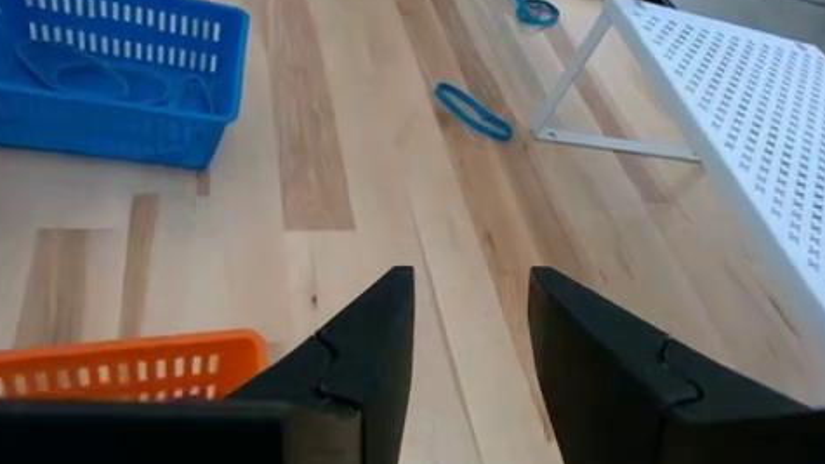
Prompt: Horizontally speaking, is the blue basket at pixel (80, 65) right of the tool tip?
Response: no

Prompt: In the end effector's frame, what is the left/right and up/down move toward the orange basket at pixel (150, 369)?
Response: The gripper should go 12.2 cm to the left and 9.4 cm down.

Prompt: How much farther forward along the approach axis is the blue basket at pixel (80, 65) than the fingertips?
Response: About 29.1 cm along the axis.

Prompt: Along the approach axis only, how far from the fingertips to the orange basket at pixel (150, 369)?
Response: Roughly 9.6 cm ahead of the tips.

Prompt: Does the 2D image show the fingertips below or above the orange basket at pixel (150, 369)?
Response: In the 2D image, the fingertips are above the orange basket at pixel (150, 369).

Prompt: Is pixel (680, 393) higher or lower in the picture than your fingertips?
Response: In the picture, pixel (680, 393) appears lower than the fingertips.

